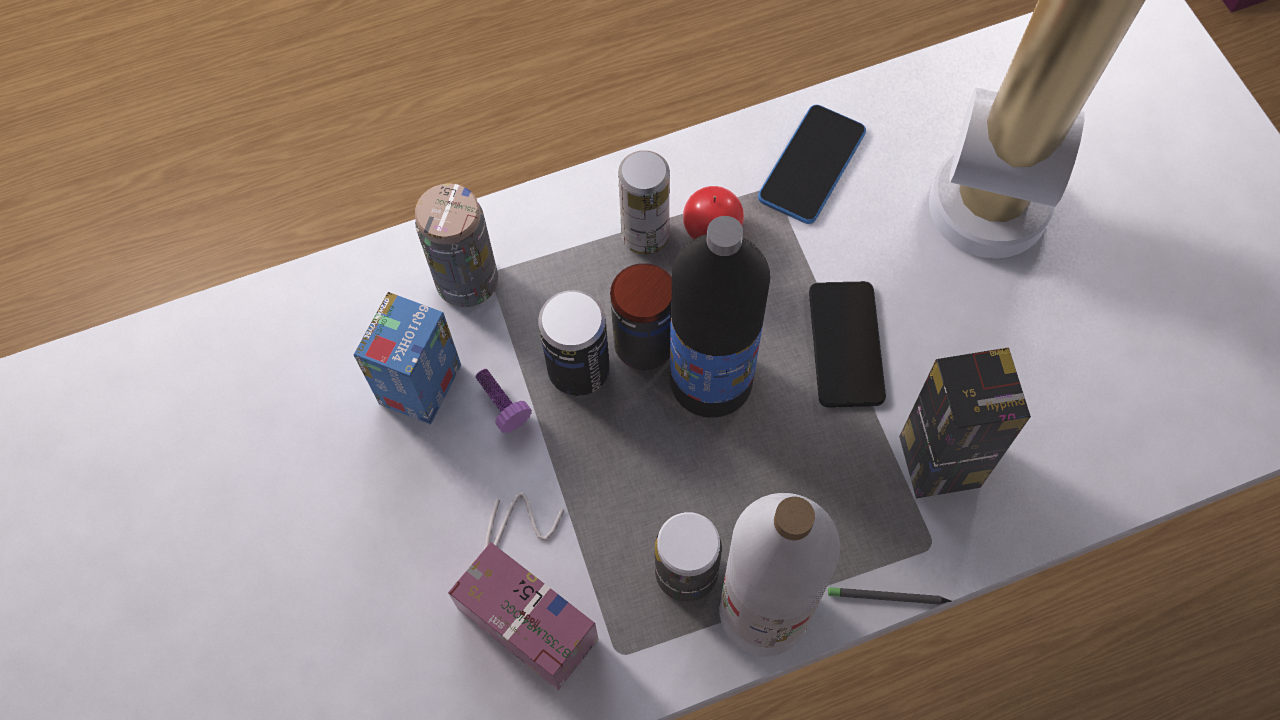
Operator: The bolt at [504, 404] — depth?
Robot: approximately 4.3 feet
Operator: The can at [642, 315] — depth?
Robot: approximately 4.1 feet
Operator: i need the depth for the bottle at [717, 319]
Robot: approximately 3.7 feet
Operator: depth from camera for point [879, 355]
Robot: approximately 4.5 feet
